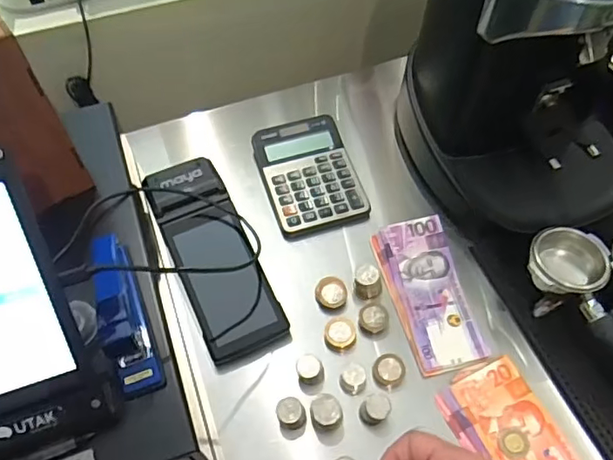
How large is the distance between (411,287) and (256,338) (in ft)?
0.554

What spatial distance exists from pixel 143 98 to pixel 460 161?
43.9 centimetres

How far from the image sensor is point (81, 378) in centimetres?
38.7

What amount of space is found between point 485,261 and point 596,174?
0.504 feet

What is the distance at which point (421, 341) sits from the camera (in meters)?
0.530

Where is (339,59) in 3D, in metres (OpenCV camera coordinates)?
(0.051, -0.268, 0.858)

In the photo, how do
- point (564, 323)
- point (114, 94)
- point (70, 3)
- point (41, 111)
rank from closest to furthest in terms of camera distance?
point (41, 111), point (564, 323), point (70, 3), point (114, 94)

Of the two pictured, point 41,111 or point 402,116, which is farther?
point 402,116

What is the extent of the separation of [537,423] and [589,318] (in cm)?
10.8

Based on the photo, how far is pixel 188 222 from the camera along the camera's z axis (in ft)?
1.836

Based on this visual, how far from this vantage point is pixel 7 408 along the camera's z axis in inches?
14.86

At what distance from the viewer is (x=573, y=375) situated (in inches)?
22.25

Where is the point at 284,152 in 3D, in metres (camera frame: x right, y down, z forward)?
(-0.027, -0.092, 0.654)

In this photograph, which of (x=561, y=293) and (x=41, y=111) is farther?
(x=561, y=293)

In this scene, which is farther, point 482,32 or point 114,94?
point 114,94

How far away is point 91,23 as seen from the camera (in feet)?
2.179

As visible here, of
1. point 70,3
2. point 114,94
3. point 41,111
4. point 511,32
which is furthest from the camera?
point 114,94

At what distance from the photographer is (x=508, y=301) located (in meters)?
0.559

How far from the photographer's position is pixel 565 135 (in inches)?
23.00

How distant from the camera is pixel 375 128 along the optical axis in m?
1.021

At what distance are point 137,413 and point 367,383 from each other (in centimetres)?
21.5

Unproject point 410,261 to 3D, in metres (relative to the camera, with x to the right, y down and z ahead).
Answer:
(0.111, 0.034, 0.584)

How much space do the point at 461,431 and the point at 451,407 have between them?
22 mm
